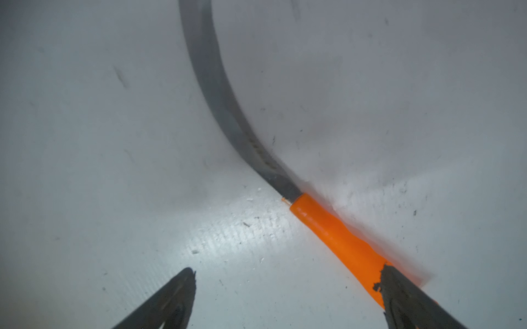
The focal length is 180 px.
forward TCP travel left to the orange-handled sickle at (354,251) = 2.2cm
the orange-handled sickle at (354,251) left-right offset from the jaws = right 5.0cm
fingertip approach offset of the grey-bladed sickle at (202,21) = 4.6cm
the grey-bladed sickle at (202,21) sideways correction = left 3.7cm
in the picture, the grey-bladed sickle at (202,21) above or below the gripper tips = above
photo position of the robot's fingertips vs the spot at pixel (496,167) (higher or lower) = lower
